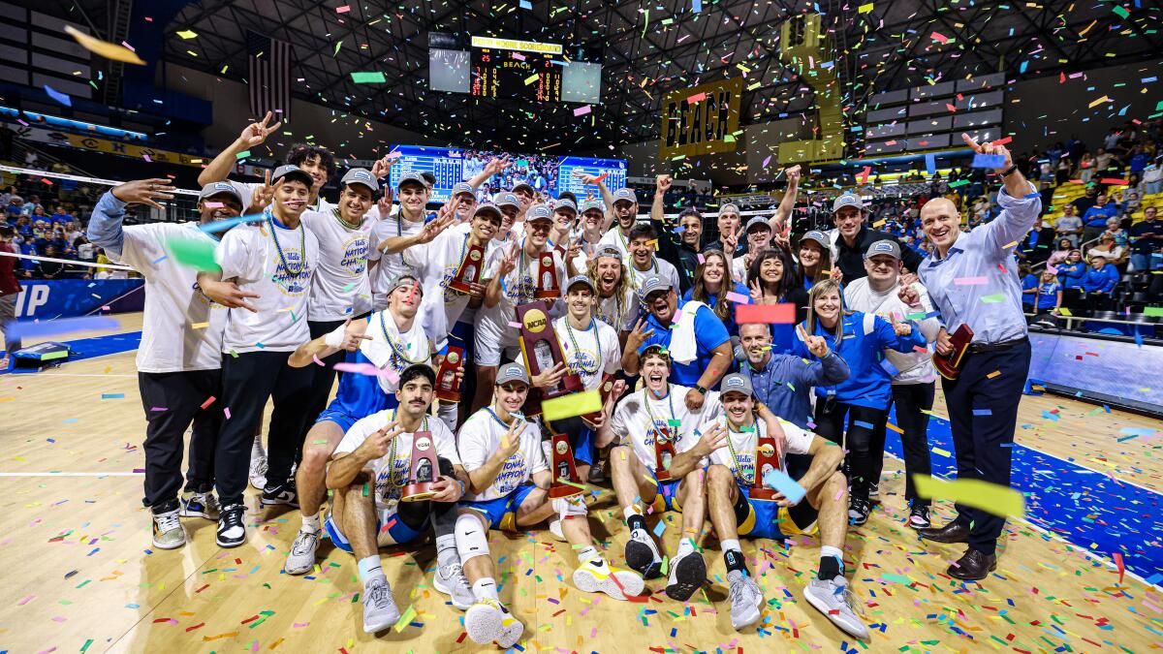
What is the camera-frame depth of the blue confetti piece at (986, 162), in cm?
259.2
